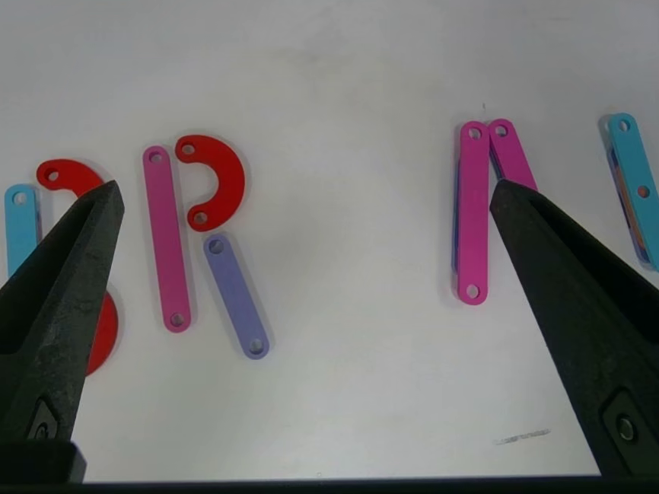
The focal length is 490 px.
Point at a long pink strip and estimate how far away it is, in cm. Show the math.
Location: (472, 161)
Opposite edges: (471, 304), (473, 121)
Span in the image = √((473 − 471)² + (304 − 121)²) = 183 px
Real span ≈ 13.0 cm
Depth = focal length × real span / span in the image = 490 × 13.0 / 183 = 34.8 cm
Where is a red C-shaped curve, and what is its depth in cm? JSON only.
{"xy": [198, 148], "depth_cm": 35.0}
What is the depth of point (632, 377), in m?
0.08
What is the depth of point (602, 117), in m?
0.37
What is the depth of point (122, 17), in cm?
37.6
